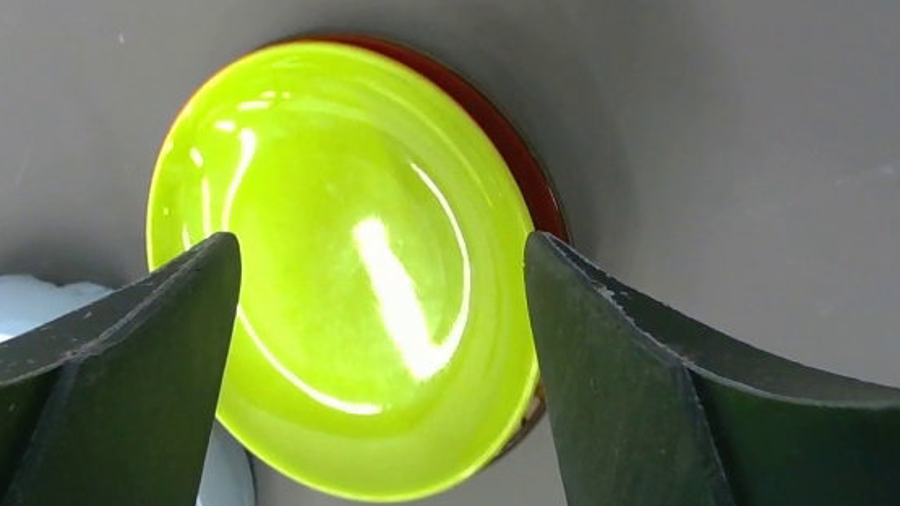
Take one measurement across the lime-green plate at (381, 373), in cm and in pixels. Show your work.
True size: about 14.8 cm
Opposite edges: (257, 53), (449, 486)
Size in pixels = sqrt((449 - 257)^2 + (486 - 53)^2) = 474 px
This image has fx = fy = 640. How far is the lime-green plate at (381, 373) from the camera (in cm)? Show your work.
Depth = focal length * true size / size in pixels = 640 * 14.8 / 474 = 20.0 cm
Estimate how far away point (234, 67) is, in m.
0.210
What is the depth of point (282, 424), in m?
0.228
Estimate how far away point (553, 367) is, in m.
0.124
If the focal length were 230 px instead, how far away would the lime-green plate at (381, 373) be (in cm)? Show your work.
Depth = focal length * true size / size in pixels = 230 * 14.8 / 474 = 7.2 cm
